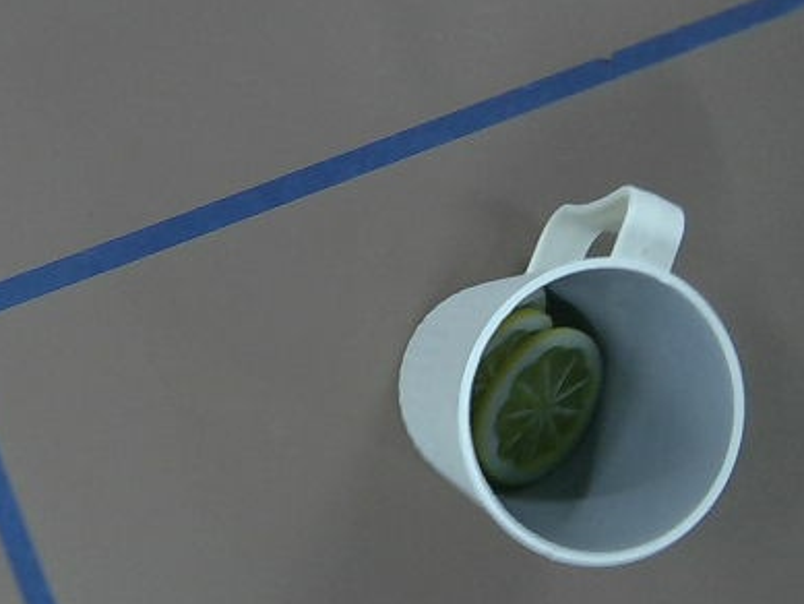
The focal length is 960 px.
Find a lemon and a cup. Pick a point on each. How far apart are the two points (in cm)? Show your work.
Lemon: pixel (536, 408), depth ~ 33.8 cm
Cup: pixel (650, 468), depth ~ 30.9 cm
Gap across the image ~ 3.4 cm
Depth gap = 33.8 - 30.9 = 2.9 cm
Total distance = sqrt(gap across the image**2 + depth gap**2) = sqrt(3.4**2 + 2.9**2) = 4.5 cm
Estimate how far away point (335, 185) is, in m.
0.357
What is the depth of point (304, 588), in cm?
35.3
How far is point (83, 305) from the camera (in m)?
0.346
